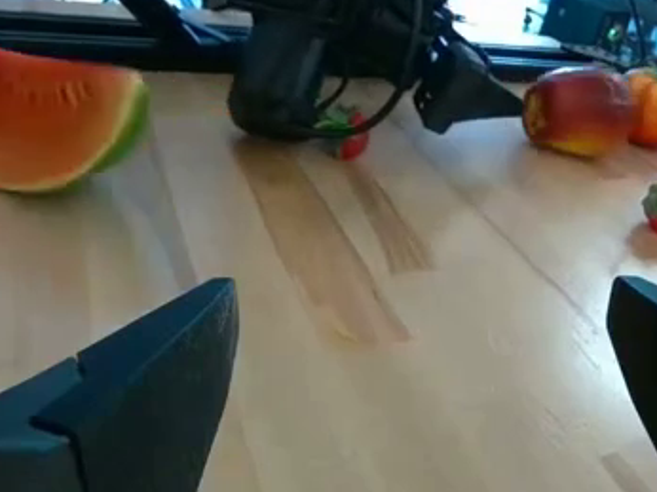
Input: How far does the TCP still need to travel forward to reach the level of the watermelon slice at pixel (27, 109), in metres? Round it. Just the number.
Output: 0.20
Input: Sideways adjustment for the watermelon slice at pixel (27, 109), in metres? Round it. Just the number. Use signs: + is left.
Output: 0.18
